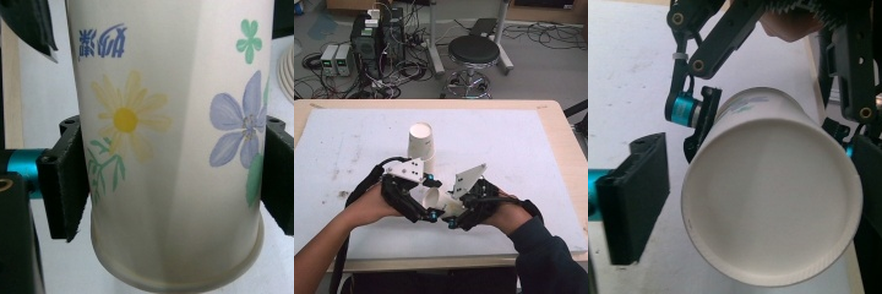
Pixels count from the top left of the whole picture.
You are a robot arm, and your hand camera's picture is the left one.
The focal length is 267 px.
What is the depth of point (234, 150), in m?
0.07
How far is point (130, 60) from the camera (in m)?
0.07
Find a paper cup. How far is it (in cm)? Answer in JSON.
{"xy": [170, 141], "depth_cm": 7.0}
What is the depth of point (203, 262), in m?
0.08
